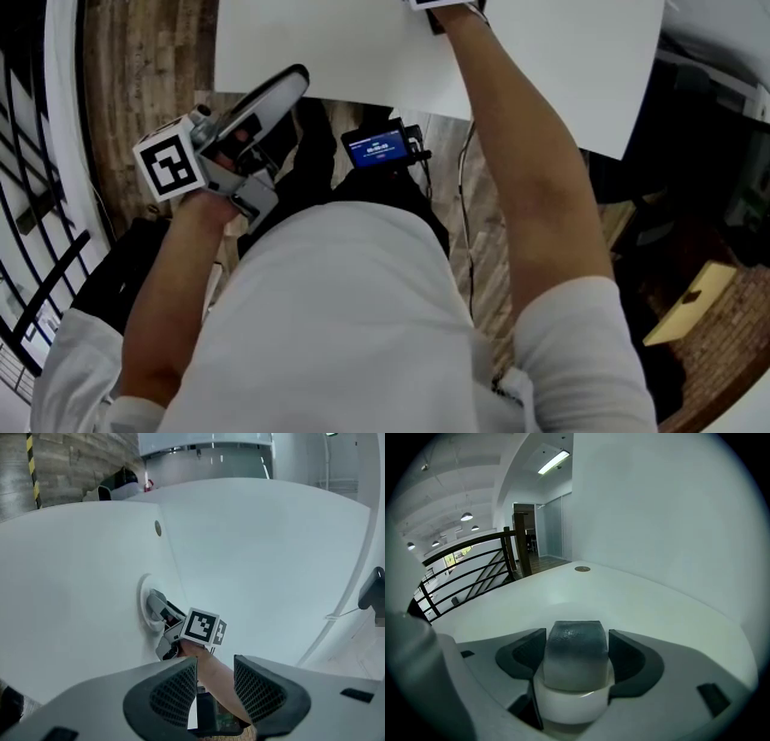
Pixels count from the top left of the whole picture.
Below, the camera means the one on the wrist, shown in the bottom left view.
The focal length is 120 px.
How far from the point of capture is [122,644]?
216 millimetres

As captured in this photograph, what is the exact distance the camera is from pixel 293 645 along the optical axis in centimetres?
105.4

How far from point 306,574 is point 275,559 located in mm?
287

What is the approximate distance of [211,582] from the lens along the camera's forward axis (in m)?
0.689

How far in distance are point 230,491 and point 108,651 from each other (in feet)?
2.112

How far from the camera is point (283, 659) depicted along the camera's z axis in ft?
4.072

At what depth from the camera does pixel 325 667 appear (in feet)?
4.042

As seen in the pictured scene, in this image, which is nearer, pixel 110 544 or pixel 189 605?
pixel 110 544

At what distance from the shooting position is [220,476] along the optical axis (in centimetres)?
153.7

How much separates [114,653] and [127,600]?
0.107 m

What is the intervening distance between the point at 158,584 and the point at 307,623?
1.302m

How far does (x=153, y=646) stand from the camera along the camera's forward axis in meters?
0.313

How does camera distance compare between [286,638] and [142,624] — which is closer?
[142,624]

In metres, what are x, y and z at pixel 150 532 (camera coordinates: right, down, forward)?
(-0.143, -0.181, 0.409)

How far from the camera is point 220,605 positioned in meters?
0.770

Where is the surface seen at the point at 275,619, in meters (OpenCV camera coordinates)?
(0.646, 0.262, 0.828)

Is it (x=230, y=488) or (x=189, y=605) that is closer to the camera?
(x=230, y=488)

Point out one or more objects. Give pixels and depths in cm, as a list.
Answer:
- plate (144,616): 29.9 cm
